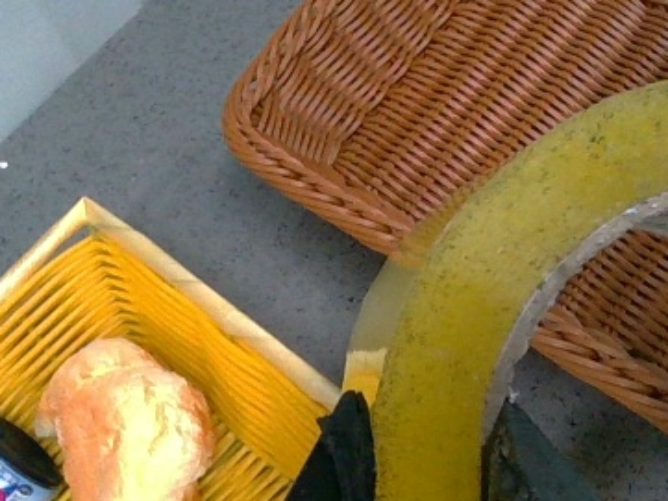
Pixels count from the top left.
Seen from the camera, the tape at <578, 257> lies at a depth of 9.6 cm.
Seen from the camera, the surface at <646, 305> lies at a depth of 30.3 cm.
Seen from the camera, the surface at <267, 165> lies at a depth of 31.3 cm.
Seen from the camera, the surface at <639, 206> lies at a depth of 9.7 cm.
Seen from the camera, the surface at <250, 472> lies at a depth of 31.5 cm.
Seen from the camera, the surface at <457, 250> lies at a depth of 9.6 cm.
